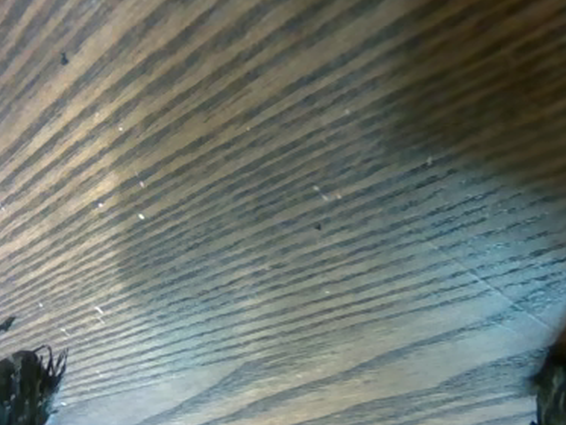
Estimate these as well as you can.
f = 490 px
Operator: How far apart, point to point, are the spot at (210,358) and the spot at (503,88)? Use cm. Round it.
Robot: Approximately 10 cm.
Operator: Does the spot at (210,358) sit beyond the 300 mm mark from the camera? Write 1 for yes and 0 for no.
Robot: 0
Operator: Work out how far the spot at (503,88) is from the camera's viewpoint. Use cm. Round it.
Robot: Estimated at 7 cm.
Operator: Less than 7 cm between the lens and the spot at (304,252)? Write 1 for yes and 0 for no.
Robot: 0
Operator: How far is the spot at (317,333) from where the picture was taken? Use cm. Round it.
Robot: About 11 cm from the camera.
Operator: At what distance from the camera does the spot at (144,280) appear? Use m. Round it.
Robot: Looks like 0.12 m.
